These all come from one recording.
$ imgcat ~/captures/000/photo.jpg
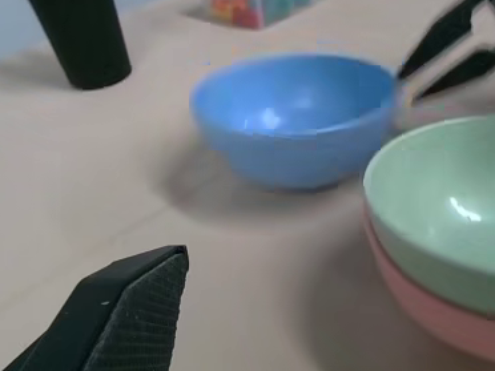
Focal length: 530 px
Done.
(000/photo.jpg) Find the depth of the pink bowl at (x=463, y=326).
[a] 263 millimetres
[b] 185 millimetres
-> [b] 185 millimetres
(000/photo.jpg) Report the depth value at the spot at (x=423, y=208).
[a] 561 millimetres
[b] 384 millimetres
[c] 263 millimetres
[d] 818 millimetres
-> [c] 263 millimetres
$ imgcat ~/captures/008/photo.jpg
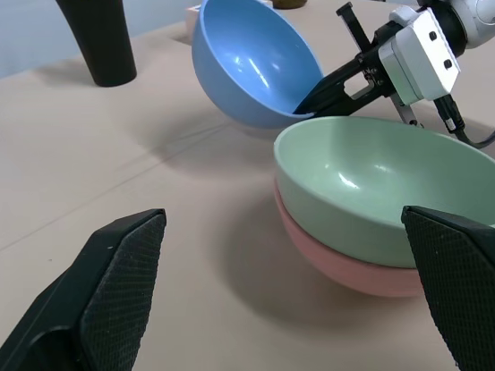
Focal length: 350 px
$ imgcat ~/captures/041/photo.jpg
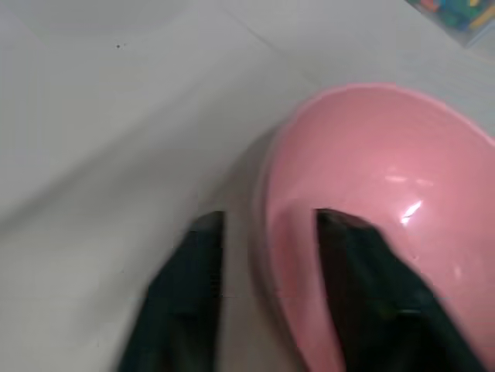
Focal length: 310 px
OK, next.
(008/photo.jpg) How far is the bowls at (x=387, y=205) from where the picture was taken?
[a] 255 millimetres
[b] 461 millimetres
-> [a] 255 millimetres
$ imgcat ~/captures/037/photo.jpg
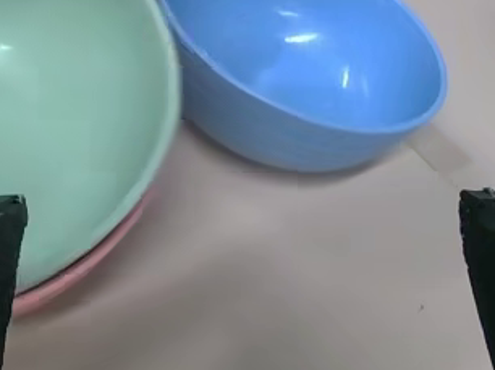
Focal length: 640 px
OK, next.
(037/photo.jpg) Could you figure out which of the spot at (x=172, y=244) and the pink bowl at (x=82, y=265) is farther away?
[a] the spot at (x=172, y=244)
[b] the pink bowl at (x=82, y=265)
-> [a] the spot at (x=172, y=244)
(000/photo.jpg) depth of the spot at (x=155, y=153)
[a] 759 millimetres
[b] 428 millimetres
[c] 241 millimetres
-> [b] 428 millimetres
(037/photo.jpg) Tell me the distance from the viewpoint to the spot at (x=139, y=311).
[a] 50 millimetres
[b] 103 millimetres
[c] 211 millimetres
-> [c] 211 millimetres
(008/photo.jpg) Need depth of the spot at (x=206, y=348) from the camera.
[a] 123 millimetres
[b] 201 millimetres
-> [b] 201 millimetres
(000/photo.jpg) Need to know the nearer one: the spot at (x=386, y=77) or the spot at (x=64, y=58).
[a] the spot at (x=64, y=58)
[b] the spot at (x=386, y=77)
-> [b] the spot at (x=386, y=77)
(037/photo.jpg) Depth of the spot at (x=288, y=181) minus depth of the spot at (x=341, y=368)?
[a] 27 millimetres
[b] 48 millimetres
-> [b] 48 millimetres
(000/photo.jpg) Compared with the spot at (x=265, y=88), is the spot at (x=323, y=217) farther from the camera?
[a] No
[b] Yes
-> [a] No
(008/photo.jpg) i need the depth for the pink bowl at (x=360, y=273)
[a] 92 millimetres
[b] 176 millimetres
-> [b] 176 millimetres
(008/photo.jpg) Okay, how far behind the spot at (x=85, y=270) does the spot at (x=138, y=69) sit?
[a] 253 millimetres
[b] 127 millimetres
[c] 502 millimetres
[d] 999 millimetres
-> [c] 502 millimetres
